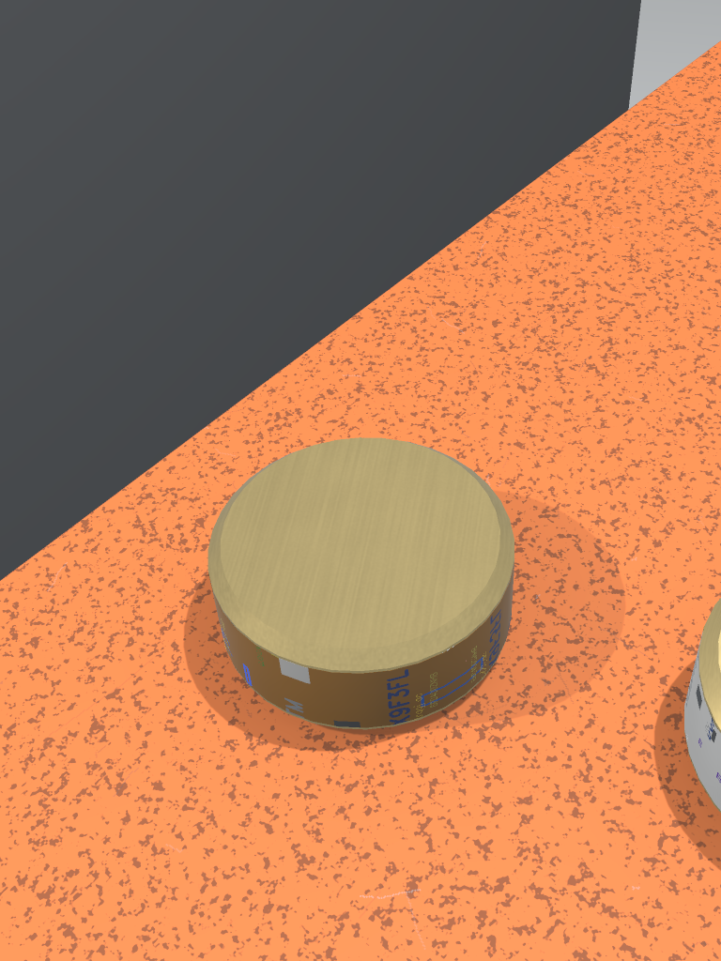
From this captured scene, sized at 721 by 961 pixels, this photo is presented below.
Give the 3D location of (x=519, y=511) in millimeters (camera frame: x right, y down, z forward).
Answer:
(50, 10, 380)

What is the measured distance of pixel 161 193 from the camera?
71.3cm

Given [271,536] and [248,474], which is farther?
[248,474]

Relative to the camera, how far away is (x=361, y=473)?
0.35 metres

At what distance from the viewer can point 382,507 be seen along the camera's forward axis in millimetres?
337

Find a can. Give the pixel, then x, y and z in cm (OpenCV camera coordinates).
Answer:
(363,582), at (0.1, 2.7, 31.8)

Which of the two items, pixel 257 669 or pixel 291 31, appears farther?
pixel 291 31

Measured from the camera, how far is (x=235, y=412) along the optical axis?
420 millimetres

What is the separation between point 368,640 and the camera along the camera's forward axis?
1.000ft

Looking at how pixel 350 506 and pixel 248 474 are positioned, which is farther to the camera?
pixel 248 474

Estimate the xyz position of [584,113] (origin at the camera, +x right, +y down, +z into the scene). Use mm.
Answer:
(197, -324, 1059)

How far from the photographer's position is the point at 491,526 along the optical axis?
329 millimetres

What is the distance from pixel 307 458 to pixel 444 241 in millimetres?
660

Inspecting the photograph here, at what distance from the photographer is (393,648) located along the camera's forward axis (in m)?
0.30

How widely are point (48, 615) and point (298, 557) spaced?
8.7 cm

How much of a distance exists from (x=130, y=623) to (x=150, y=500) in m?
0.05

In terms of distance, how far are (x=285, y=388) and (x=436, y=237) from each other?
57.0cm

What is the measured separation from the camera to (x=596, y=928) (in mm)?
286
